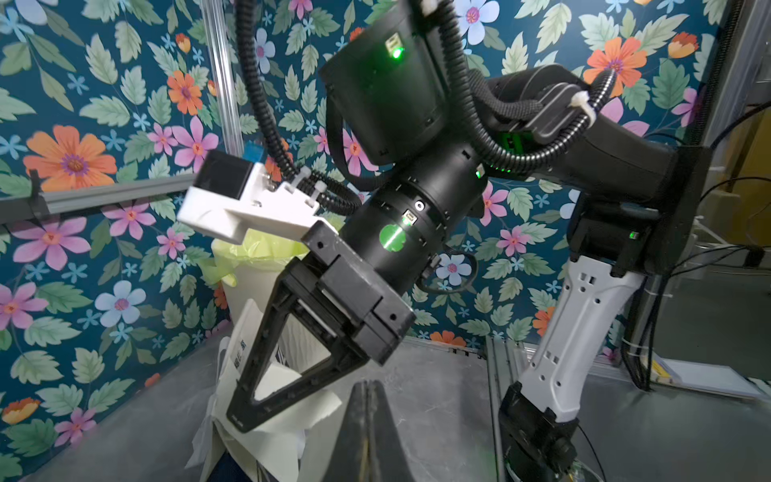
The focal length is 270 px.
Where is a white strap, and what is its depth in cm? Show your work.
Position in the image: (579, 101)
Edge pixels: (574, 94), (596, 117)
Size in the image = √((596 - 574)² + (117 - 94)²) = 32 px
Real size ≈ 2.0 cm
Distance = focal length · real size / size in the image = 270 · 2.0 / 32 = 16.9 cm
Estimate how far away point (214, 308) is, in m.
0.760
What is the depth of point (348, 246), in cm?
14.0
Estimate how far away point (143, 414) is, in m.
0.535
